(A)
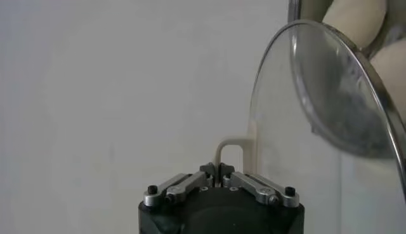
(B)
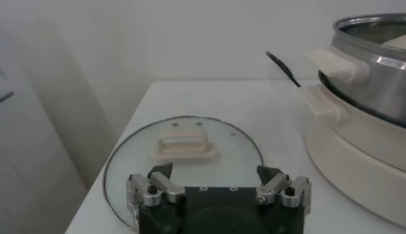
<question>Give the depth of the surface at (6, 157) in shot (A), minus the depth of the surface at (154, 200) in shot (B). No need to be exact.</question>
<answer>41 cm</answer>
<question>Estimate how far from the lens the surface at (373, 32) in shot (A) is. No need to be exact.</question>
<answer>~23 cm</answer>
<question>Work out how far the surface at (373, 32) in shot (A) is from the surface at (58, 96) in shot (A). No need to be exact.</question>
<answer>~65 cm</answer>
